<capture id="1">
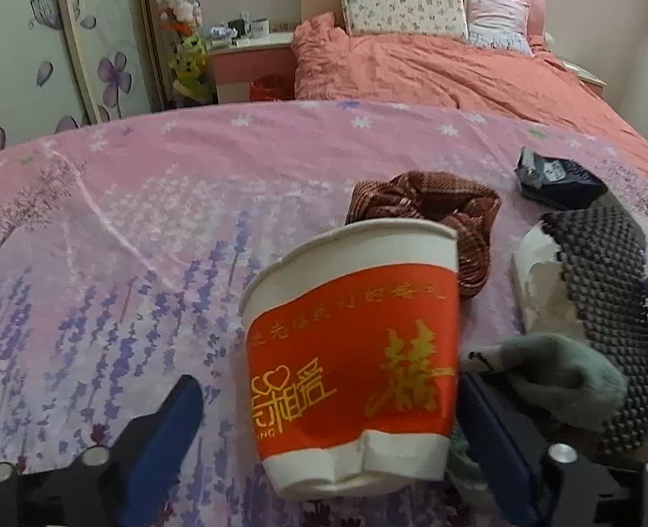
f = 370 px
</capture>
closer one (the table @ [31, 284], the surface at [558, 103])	The table @ [31, 284].
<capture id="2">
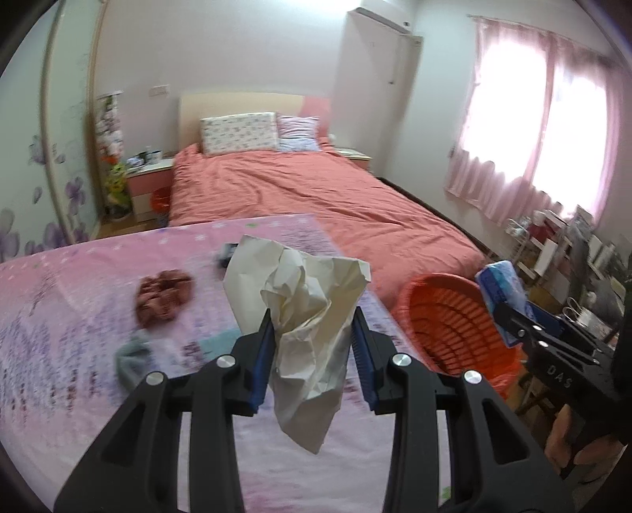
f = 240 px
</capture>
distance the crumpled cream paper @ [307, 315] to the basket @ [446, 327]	20.8 inches.
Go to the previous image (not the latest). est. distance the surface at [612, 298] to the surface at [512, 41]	84.6 inches.
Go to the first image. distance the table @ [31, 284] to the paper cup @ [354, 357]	9.0 inches.
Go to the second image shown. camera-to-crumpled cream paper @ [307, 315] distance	4.2 inches.
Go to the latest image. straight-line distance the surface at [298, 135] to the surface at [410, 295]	81.6 inches.
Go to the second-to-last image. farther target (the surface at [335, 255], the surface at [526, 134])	The surface at [526, 134].
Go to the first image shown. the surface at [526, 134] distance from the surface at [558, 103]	46.9 inches.
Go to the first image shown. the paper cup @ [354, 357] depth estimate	4.5 inches.
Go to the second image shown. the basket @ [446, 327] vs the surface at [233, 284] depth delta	14.6 inches.
